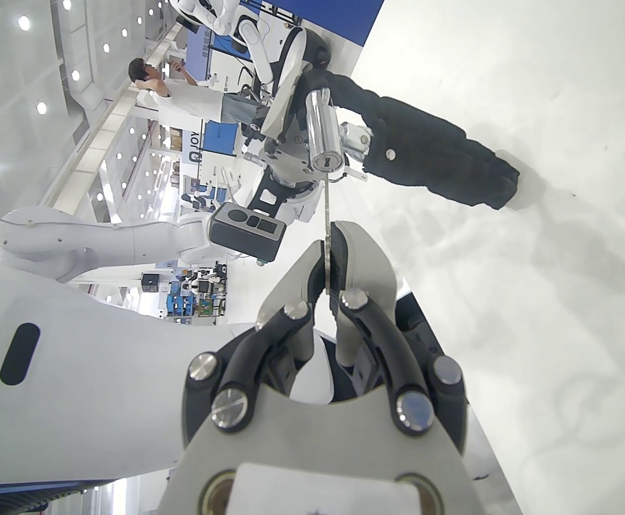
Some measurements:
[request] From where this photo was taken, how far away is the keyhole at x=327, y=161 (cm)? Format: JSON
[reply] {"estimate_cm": 13.4}
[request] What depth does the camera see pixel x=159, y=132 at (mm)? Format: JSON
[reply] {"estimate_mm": 5149}
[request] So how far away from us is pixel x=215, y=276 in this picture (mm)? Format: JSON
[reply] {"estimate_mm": 3879}
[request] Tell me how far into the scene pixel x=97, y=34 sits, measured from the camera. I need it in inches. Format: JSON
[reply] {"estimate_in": 152.1}
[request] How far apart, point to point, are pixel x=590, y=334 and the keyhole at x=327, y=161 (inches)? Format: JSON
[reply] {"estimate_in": 10.7}
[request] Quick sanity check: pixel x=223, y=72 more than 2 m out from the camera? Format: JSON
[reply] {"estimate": true}
